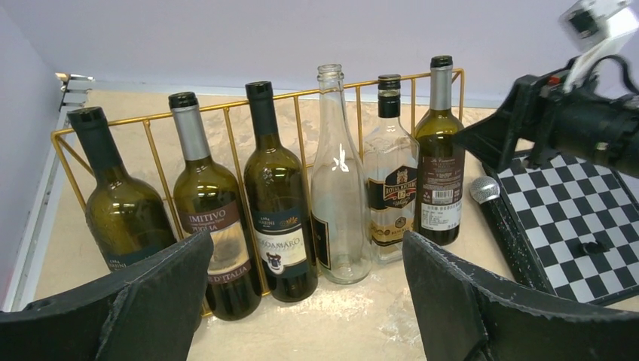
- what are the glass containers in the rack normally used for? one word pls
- Storage
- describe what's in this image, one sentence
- Six glass bottles, some dark and some clear, stand in a row along a gold wire rack on a light surface, with a black and white checkered board to the right and gripper parts in the foreground.
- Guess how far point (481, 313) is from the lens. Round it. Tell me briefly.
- From the lens, point (481, 313) is about 7 cm away.
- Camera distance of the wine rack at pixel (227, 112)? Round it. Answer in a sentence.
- The image puts the wine rack at pixel (227, 112) at a depth of 37 cm.
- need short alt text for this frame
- Row of glass bottles along a gold rack
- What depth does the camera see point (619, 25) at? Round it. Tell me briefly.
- In camera coordinates, point (619, 25) has a depth of 26 cm.
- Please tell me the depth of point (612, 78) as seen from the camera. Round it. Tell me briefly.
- The image puts point (612, 78) at a depth of 74 cm.
